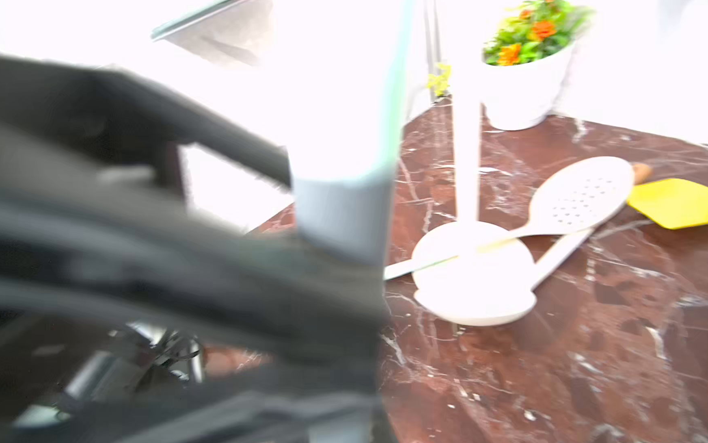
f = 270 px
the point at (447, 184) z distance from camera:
484 mm
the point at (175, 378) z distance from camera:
362 mm
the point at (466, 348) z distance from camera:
305 mm
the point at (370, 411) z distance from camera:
62 mm
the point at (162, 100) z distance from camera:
73 mm
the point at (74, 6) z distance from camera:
353 mm
